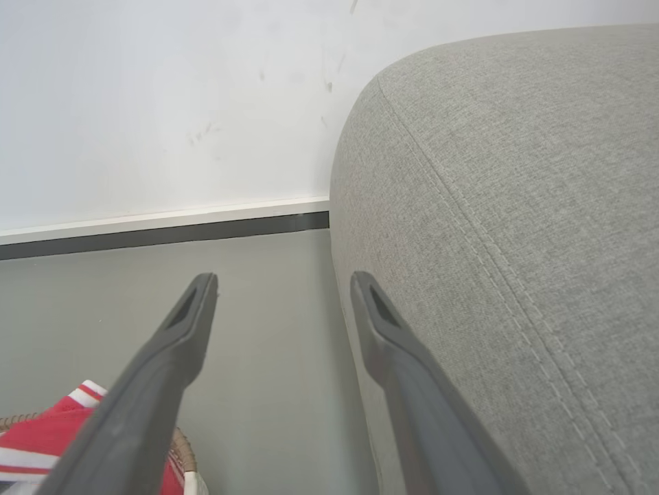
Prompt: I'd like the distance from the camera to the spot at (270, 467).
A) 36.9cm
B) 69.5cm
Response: A

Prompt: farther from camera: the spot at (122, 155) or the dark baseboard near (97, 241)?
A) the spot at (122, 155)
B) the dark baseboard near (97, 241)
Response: B

